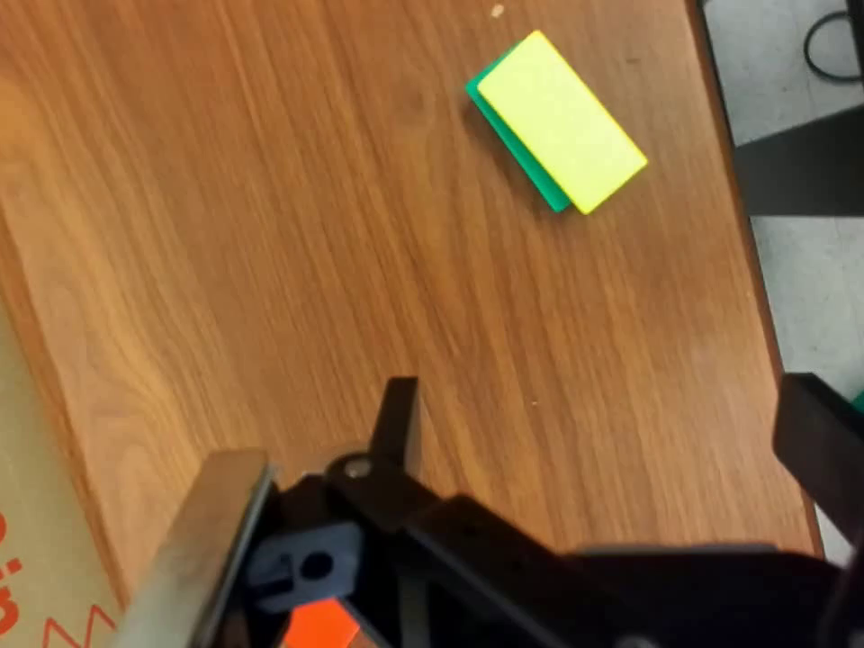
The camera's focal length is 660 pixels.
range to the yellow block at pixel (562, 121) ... 23.2 cm.
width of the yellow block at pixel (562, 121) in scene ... 2.8 cm.
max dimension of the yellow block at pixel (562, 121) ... 6.0 cm.
